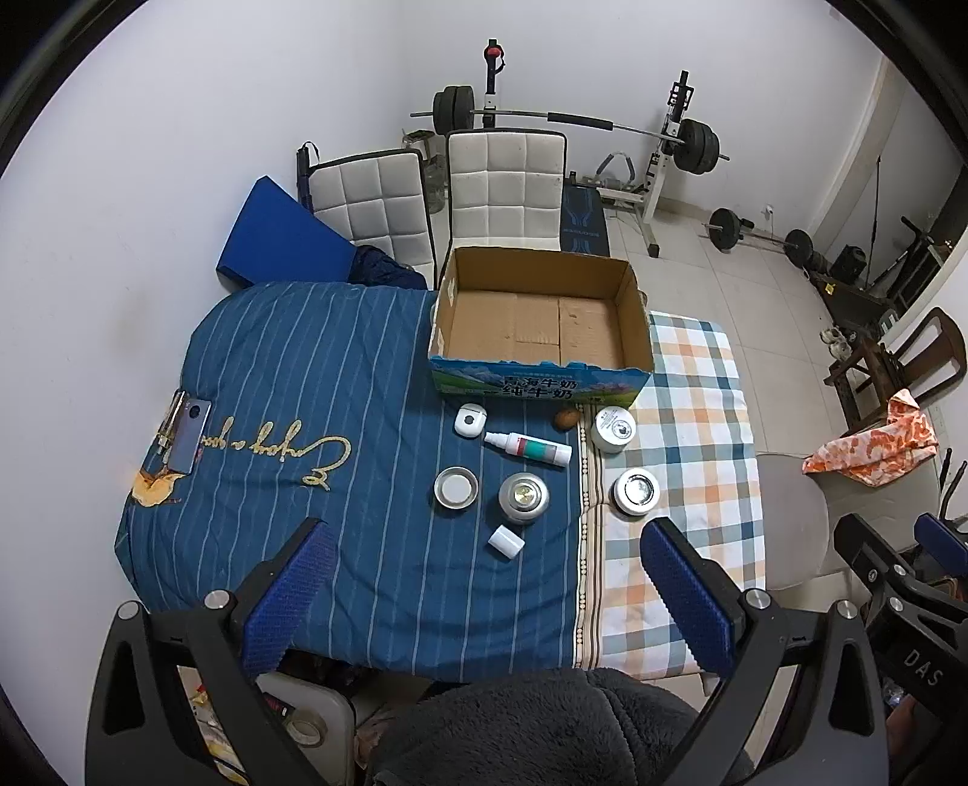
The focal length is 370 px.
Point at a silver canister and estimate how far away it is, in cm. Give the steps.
Pixel: (522, 495)
Edges: (501, 508), (546, 486)
Size in the image = √((546 - 501)² + (508 - 486)²) = 50 px
Actual size ≈ 6.7 cm
Depth = focal length × actual size / size in the image = 370 × 6.7 / 50 = 49.6 cm
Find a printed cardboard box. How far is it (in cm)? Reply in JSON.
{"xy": [526, 323], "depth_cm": 66.8}
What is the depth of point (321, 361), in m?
0.629
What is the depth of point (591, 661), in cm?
40.7
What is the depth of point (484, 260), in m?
0.641
